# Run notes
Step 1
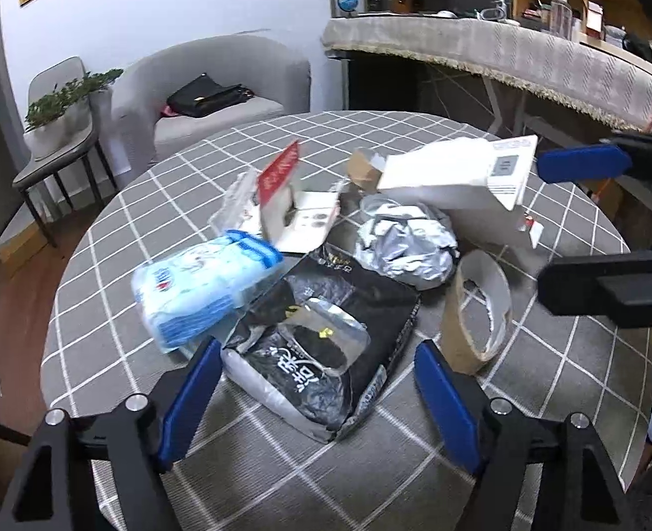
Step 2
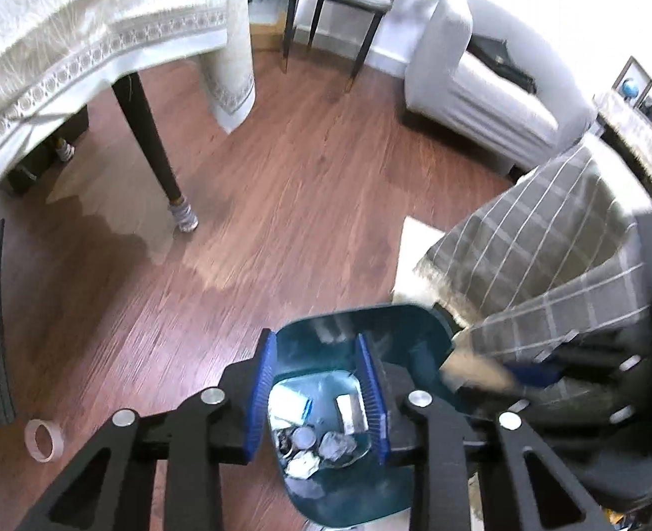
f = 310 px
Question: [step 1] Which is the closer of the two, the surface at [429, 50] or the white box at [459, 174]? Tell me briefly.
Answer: Looks like the white box at [459, 174].

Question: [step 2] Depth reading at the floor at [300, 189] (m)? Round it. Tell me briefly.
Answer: It's 0.79m away.

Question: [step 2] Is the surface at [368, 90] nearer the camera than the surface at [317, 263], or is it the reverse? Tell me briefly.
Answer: That would be the surface at [317, 263].

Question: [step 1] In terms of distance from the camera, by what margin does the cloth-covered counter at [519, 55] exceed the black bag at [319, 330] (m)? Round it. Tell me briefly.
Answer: The cloth-covered counter at [519, 55] sits 0.45m further back.

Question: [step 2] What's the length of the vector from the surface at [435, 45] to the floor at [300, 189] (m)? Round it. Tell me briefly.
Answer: roughly 0.69m

